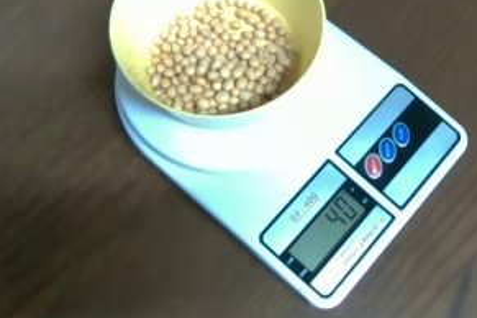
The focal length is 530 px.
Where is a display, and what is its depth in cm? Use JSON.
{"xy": [328, 230], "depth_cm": 32.3}
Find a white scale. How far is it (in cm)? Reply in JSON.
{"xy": [313, 181], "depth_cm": 32.9}
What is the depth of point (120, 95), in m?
0.33
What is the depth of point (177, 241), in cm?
33.7
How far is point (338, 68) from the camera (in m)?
0.35
